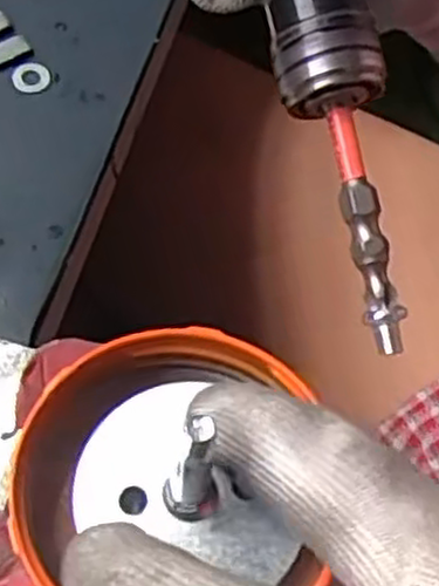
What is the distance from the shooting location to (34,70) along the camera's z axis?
0.888 ft

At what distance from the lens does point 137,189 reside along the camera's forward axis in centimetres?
36.6

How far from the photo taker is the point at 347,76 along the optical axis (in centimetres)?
15.2

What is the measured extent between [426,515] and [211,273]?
25.9cm

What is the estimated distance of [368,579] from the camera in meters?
0.134

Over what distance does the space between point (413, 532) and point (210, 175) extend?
0.251 metres

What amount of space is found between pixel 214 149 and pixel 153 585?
0.247 m

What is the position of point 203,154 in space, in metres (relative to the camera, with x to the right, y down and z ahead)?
(-0.007, -0.058, 0.359)

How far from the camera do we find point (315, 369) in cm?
39.3

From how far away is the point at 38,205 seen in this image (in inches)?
9.81

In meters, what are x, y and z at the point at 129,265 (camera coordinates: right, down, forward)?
(-0.041, -0.012, 0.381)

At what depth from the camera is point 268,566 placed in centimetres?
16.3

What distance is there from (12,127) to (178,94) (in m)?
0.096

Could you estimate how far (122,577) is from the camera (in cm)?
13.9

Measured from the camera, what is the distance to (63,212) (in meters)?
0.248

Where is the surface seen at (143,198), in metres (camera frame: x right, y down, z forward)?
(-0.033, -0.041, 0.368)
